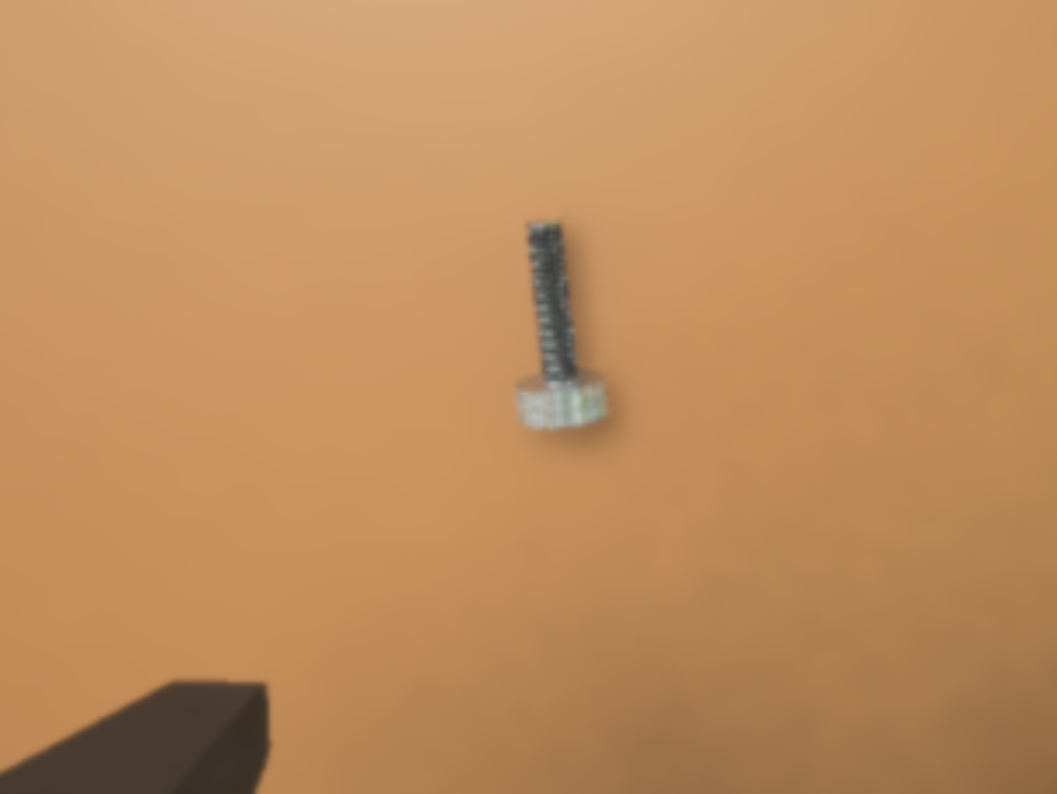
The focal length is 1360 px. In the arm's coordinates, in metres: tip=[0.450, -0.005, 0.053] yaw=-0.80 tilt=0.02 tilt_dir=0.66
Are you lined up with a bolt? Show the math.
Bolt: at (554, 337)
Where the gripper would land: (694, 424)
Offset right in the picture ≈ -0.022 m
Offset up in the picture ≈ 0.016 m
Picture right, in the arm's axes = (cos(yaw), sin(yaw)) = (cos(-0.80), sin(-0.80)) = (0.697, -0.717)
Picture up, in the arm's axes = (-sin(yaw), cos(yaw)) = (0.717, 0.697)
Move = offset right × picture right + offset up × picture up = -0.022 × (0.697, -0.717) + 0.016 × (0.717, 0.697) = (-0.004, 0.027) m
Goal = tip + move = (0.450, -0.005) + (-0.004, 0.027) = (0.446, 0.022) m
Length of the move = √((-0.004)² + 0.027²) = 0.027 m
Lined up (within 0.02 m)? 0.027 ≥ 0.02, so no
